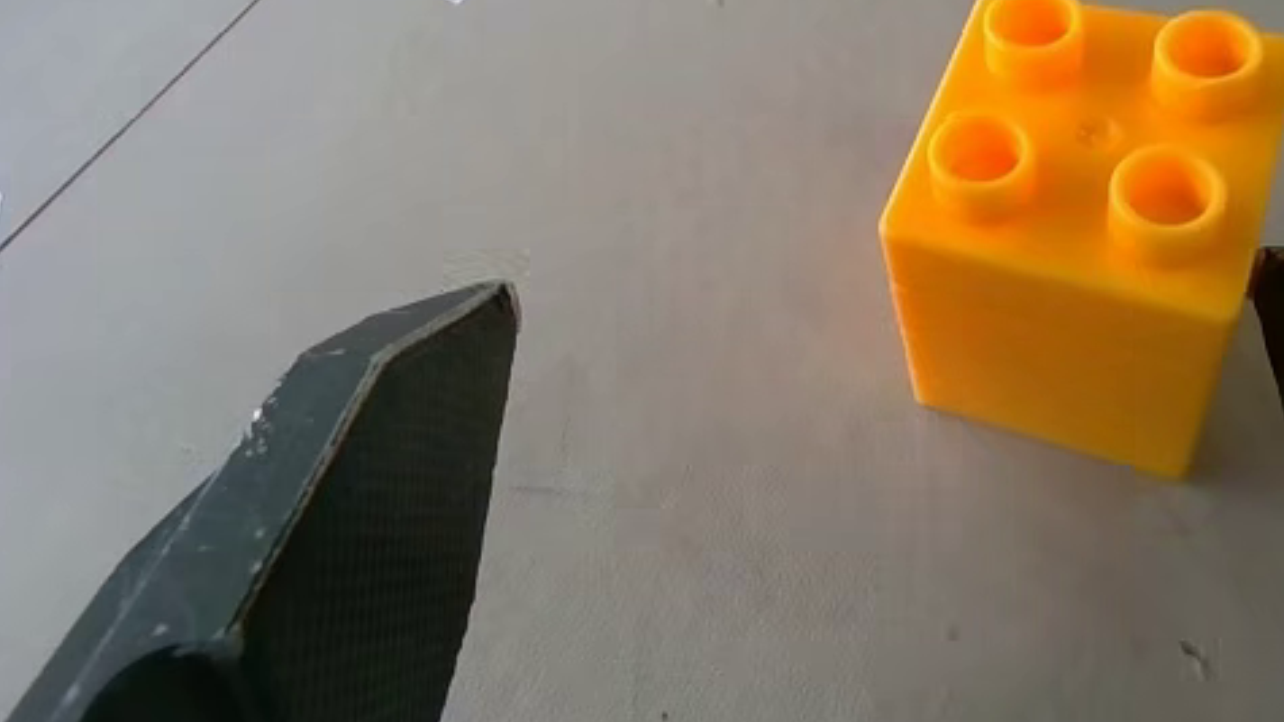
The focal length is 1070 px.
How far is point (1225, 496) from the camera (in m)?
0.11
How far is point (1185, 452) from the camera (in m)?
0.11
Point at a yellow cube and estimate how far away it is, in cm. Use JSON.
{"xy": [1074, 209], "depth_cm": 9.3}
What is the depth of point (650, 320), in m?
0.14
